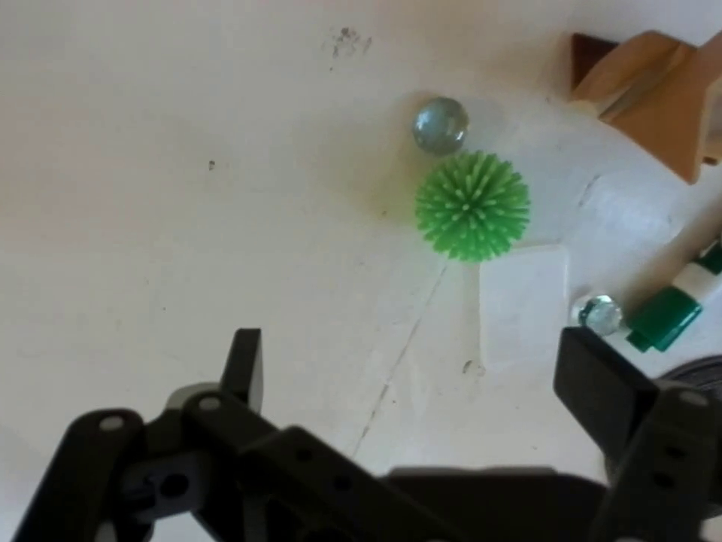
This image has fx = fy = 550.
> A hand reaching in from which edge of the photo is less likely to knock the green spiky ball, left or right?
left
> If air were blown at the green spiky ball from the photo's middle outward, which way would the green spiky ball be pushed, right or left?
right
